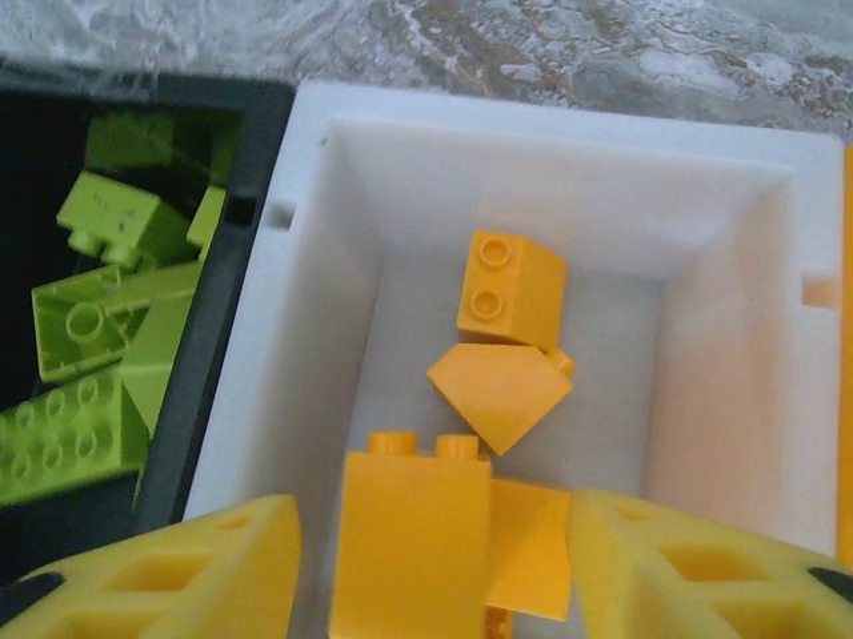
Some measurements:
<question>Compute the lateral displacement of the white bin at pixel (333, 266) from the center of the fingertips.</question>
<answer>left: 0.025 meters</answer>
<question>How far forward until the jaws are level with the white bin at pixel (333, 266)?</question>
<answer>0.059 meters</answer>
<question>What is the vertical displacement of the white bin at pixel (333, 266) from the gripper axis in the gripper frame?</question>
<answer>up: 0.027 meters</answer>
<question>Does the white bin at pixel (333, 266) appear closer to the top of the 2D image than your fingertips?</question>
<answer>yes</answer>
